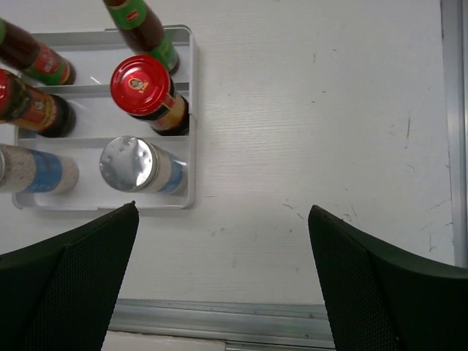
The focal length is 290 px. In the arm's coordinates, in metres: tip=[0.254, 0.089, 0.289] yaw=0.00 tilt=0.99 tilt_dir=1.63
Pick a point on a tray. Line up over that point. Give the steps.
Tray: at (95, 53)
Going straight down, the gripper lands at: (248, 208)
Error right in the picture ~ -0.247 m
Error up in the picture ~ 0.249 m
Picture right, in the arm's axes = (cos(yaw), sin(yaw)) = (cos(0.00), sin(0.00)) = (1.000, 0.000)
Picture up, in the arm's axes = (-sin(yaw), cos(yaw)) = (0.000, 1.000)
Move = error right * picture right + error up * picture up = -0.247 * (1.000, 0.000) + 0.249 * (0.000, 1.000) = (-0.247, 0.249) m
New position = tip + move = (0.254, 0.089) + (-0.247, 0.249) = (0.007, 0.338) m
Length of the move = sqrt((-0.247)**2 + 0.249**2) = 0.351 m
Lined up to begin with (within 0.02 m)? 0.351 >= 0.02, so no
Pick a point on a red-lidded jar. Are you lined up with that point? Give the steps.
Red-lidded jar: at (143, 91)
Going straight down, the gripper lands at: (248, 208)
Error right in the picture ~ -0.106 m
Error up in the picture ~ 0.126 m
Picture right, in the arm's axes = (cos(yaw), sin(yaw)) = (cos(0.00), sin(0.00)) = (1.000, 0.000)
Picture up, in the arm's axes = (-sin(yaw), cos(yaw)) = (0.000, 1.000)
Move = error right * picture right + error up * picture up = -0.106 * (1.000, 0.000) + 0.126 * (0.000, 1.000) = (-0.106, 0.126) m
New position = tip + move = (0.254, 0.089) + (-0.106, 0.126) = (0.148, 0.215) m
Length of the move = sqrt((-0.106)**2 + 0.126**2) = 0.165 m
Lined up (within 0.02 m)? 0.165 >= 0.02, so no
